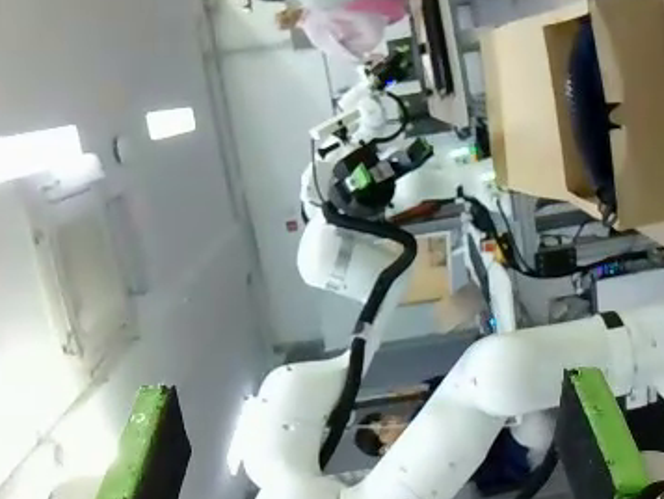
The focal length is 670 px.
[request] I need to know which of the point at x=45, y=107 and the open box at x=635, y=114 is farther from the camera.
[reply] That would be the point at x=45, y=107.
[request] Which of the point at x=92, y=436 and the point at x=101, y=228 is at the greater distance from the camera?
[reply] That's the point at x=101, y=228.
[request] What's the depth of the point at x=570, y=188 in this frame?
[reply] Depth: 0.83 m.
